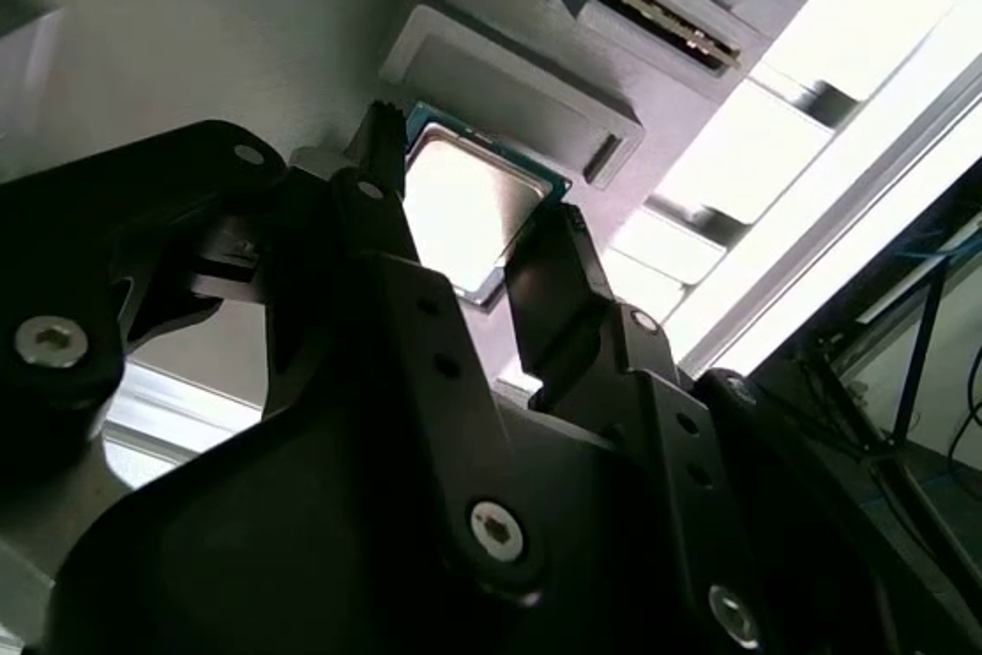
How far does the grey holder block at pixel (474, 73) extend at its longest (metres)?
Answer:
0.058 m
